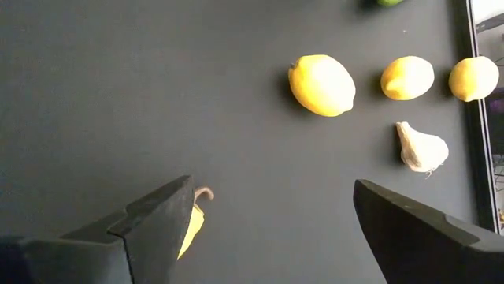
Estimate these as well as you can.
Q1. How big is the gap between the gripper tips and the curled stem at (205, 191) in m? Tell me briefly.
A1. The curled stem at (205, 191) sits 0.114m from the gripper's fingertips.

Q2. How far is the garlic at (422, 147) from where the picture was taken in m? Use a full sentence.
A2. In camera coordinates, the garlic at (422, 147) has a depth of 0.300m.

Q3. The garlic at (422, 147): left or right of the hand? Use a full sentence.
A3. Horizontally, the garlic at (422, 147) is offset from the gripper to the right.

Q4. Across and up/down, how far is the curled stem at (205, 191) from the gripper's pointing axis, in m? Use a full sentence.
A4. It's 0.050m to the left and 0.054m down in the gripper's frame.

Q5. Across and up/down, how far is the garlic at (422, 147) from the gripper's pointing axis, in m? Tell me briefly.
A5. Shift 0.189m to the right and 0.054m down.

